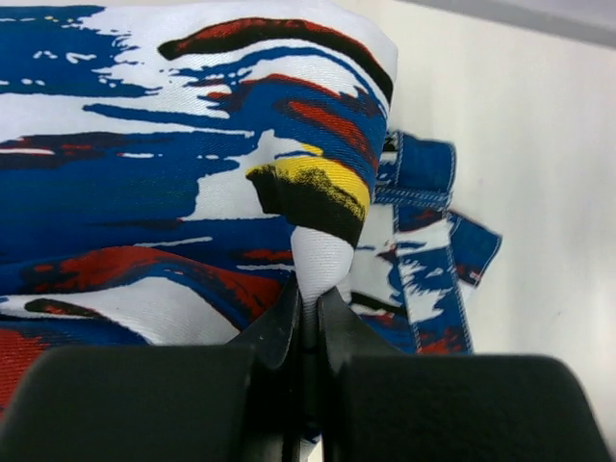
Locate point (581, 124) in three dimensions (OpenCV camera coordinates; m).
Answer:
(0.268, -0.108, 0.372)

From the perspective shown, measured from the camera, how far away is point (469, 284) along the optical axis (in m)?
0.29

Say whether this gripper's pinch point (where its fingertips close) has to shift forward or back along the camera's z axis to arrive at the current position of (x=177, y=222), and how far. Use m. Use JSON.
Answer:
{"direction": "forward", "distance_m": 0.053}

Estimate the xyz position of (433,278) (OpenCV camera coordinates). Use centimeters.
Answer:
(8.3, 3.2, 26.1)

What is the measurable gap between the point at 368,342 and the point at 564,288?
35.0 cm

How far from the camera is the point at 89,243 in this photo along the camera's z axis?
0.20 m

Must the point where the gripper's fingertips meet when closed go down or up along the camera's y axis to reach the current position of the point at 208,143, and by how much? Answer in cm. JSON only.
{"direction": "up", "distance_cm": 6.8}

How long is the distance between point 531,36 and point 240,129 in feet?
1.07

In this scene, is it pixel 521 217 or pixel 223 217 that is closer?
pixel 223 217

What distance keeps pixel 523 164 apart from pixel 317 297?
31.2cm

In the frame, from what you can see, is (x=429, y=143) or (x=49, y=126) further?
(x=429, y=143)

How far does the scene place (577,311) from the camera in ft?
1.15

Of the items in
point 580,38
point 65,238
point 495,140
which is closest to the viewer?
point 65,238

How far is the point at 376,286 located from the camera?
0.833 feet

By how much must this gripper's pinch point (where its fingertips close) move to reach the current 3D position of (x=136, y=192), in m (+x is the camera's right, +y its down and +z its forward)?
(-0.094, -0.040, 0.054)

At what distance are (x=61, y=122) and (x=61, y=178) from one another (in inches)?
1.30

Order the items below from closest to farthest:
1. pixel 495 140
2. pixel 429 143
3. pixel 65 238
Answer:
pixel 65 238 → pixel 429 143 → pixel 495 140

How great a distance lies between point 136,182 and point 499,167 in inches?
11.65

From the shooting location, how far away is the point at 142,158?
20.8cm

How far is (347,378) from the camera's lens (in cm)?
3.4

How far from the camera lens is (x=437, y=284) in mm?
261

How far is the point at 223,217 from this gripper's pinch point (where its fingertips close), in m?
0.08

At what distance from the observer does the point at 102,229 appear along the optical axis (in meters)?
0.20

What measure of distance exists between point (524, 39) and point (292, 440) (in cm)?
42.1

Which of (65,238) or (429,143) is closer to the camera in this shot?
(65,238)

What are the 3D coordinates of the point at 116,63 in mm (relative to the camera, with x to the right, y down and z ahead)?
(-112, -97, 213)

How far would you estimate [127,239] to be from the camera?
19.8cm
